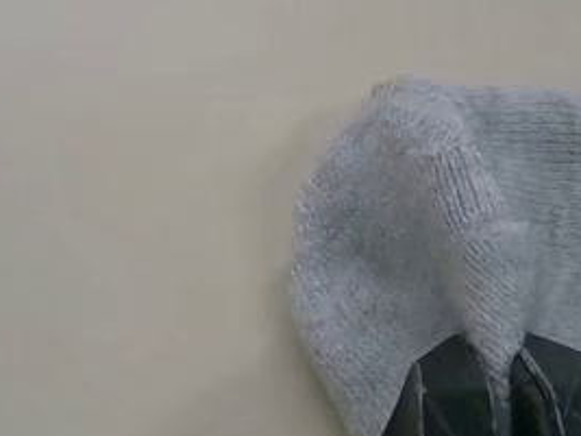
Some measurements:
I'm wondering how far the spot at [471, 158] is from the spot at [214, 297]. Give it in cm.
about 4.0 cm
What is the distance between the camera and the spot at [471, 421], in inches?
about 2.7 in
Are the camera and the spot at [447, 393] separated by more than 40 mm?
yes
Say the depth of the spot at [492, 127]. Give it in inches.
about 4.2 in
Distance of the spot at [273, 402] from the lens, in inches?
about 4.3 in
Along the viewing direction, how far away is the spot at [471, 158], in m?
about 0.096 m
